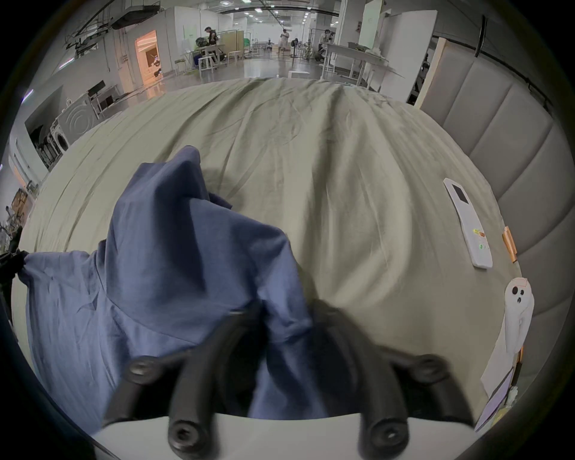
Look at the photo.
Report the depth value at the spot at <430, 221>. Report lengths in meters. 0.148 meters
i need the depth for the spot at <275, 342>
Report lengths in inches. 3.5 inches
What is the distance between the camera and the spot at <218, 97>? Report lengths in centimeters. 28.3 centimeters
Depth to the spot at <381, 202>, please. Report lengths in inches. 6.0 inches
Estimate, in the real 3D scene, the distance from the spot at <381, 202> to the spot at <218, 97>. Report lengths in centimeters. 39.0 centimeters
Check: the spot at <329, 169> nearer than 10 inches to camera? Yes
